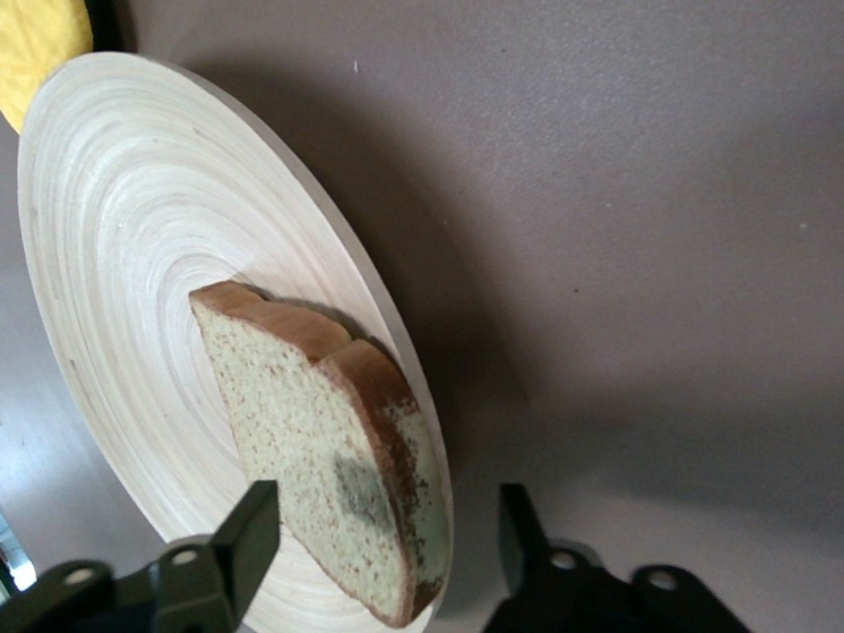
<question>Tell me if the plate near (147, 238) is further right than the fingers.</question>
<answer>no</answer>
<question>tool tip to the bread near (310, 437), distance please
I need it in inches. Just the number.</question>
<answer>1.4</answer>
<question>Tell me the distance between the camera and the plate near (147, 238). I need it in inches. Just the number.</question>
<answer>9.6</answer>
